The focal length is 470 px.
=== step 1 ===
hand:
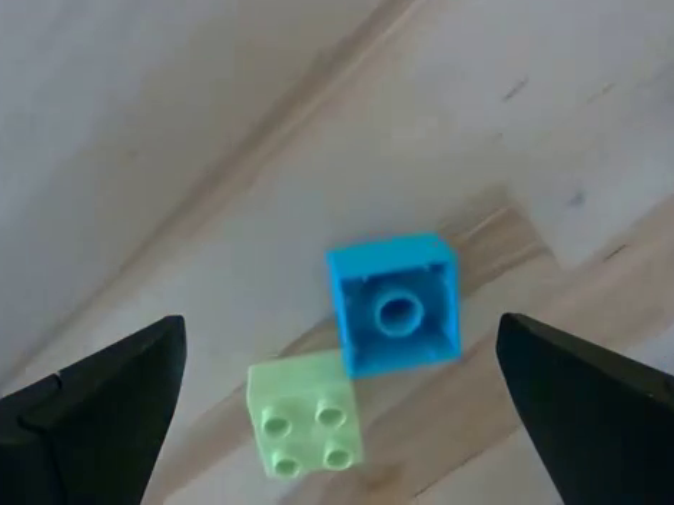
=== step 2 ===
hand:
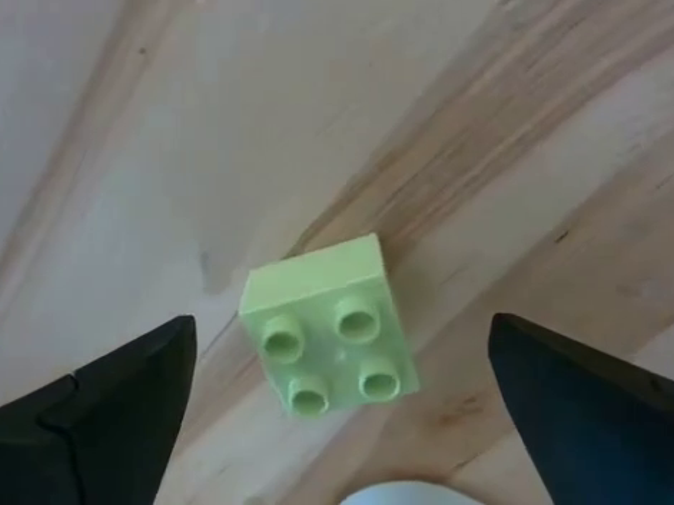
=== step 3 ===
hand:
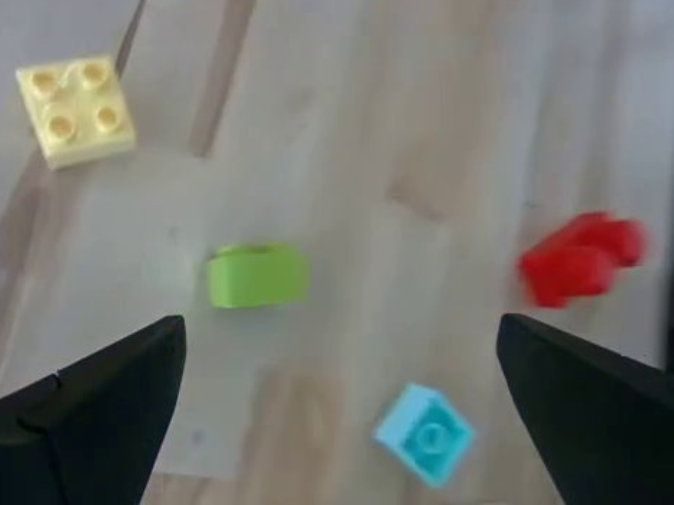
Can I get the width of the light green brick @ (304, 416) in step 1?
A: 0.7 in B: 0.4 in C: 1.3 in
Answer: C
